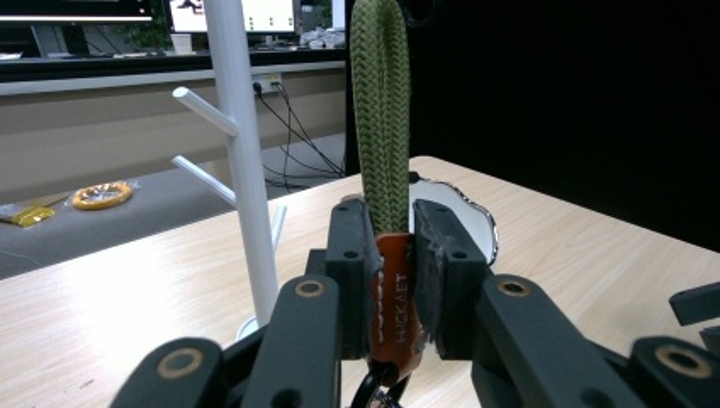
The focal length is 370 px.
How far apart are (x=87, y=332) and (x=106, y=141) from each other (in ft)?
4.10

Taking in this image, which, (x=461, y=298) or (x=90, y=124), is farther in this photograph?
(x=90, y=124)

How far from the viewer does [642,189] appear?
80.1 cm

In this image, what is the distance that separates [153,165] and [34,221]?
2.652ft

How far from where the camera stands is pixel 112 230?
1.69m

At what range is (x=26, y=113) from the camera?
3.773 ft

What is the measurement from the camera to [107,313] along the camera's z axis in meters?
0.34

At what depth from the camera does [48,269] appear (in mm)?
404

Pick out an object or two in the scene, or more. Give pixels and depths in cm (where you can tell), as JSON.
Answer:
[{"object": "keychain strap", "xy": [381, 109]}, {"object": "orange tag", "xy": [396, 298], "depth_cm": 9.5}]

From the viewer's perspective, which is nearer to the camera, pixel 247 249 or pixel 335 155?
pixel 247 249

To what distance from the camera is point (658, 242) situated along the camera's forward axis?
1.584 feet

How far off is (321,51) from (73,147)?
1.01m

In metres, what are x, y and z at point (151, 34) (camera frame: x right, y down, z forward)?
(-1.490, -1.216, 2.622)

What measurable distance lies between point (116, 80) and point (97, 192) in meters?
1.11

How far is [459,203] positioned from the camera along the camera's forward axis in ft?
1.17

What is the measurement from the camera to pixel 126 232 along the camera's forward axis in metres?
1.68

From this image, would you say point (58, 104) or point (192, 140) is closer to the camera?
point (58, 104)

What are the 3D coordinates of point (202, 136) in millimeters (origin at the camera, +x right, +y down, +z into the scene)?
(-651, -280, 1525)
